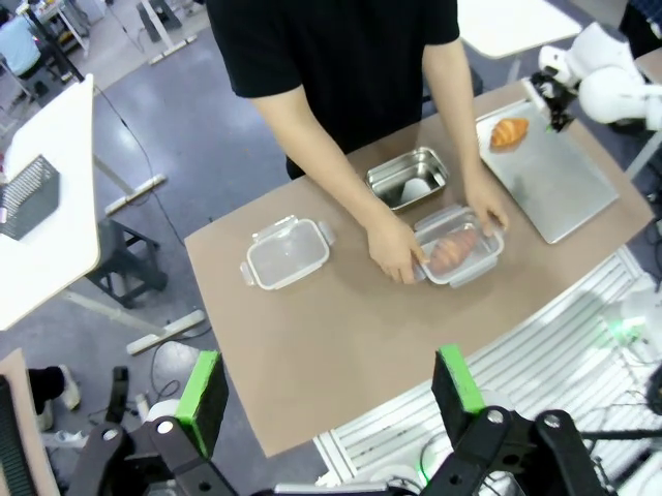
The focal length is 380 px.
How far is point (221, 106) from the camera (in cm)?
242.0
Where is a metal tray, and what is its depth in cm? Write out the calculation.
Location: (417, 175)
Edge pixels: (397, 157), (417, 199)
Apparent size = sqrt((417 - 397)^2 + (199 - 157)^2) = 47 px
True size: about 11.6 cm
Distance from the camera = focal length * true size / apparent size = 380 * 11.6 / 47 = 93.8 cm
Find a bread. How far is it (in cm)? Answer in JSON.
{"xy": [509, 131], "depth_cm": 89.3}
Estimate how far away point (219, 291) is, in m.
0.885
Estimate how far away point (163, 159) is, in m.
2.317
